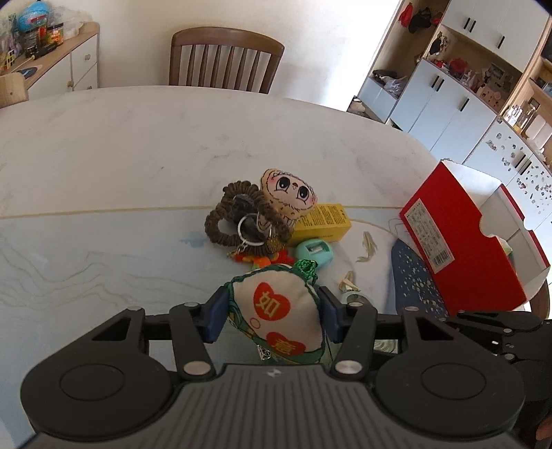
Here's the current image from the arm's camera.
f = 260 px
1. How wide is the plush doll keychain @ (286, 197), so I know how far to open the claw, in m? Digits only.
0.071
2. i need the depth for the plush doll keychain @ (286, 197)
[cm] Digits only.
22.0
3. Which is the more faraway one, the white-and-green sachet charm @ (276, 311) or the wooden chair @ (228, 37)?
wooden chair
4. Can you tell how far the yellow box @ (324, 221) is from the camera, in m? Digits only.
0.257
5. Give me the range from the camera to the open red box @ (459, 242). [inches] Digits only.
10.3
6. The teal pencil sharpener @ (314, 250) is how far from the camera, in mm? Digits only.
248
